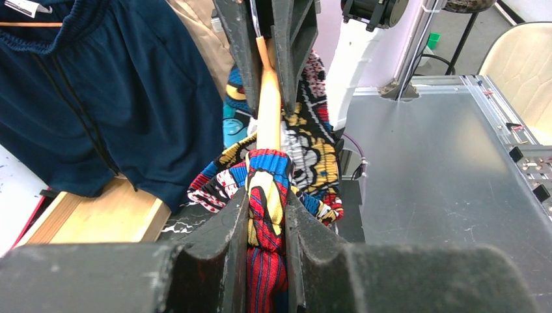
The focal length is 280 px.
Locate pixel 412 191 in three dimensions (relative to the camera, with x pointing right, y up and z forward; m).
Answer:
(0.318, -0.072, 0.629)

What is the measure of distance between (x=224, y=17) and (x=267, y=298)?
0.463ft

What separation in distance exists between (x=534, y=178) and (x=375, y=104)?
1.310 feet

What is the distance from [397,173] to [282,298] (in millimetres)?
632

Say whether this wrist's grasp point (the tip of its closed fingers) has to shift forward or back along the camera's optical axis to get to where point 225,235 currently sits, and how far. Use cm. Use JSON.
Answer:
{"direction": "back", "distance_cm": 6.7}

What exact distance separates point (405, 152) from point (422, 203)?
0.475ft

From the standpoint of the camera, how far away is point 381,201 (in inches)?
24.25

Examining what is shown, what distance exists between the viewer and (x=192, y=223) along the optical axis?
1.992 feet

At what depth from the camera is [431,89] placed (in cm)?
83.7

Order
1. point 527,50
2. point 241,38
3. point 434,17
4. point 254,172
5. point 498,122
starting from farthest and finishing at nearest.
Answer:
point 527,50
point 498,122
point 434,17
point 241,38
point 254,172

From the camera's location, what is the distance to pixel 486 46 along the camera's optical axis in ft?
7.226

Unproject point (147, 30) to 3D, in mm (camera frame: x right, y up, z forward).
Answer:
(-172, 178, 388)

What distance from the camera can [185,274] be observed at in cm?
3.9

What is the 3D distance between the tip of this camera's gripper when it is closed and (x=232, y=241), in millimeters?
72

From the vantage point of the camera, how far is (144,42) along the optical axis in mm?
400

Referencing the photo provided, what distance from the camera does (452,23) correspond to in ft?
7.795

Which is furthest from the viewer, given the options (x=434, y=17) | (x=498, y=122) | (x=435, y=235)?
(x=498, y=122)

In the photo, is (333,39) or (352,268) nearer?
(352,268)

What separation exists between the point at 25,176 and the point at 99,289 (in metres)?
0.789

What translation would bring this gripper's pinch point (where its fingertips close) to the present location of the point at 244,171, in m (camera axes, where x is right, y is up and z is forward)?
(-0.013, 0.010, 0.019)

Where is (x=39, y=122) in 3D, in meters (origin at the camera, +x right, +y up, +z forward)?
(-0.420, 0.066, 0.504)

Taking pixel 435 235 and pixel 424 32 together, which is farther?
pixel 424 32

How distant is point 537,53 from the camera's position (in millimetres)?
997

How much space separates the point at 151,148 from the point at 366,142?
0.512 m

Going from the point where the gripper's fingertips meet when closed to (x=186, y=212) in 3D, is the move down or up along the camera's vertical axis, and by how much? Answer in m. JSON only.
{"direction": "down", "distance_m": 0.101}

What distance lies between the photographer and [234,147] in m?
0.189

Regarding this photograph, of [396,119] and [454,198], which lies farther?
[396,119]
